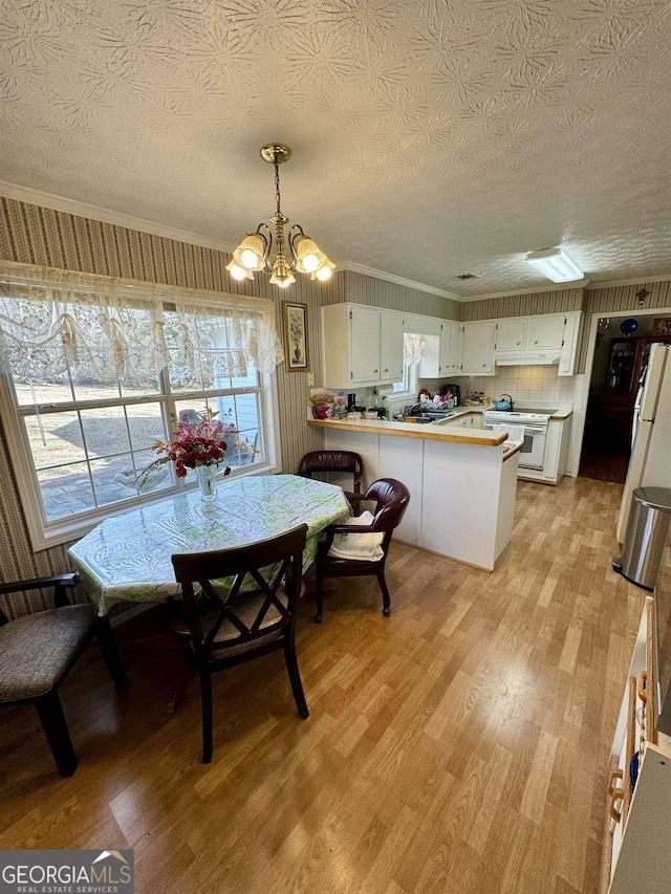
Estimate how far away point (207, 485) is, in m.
2.129
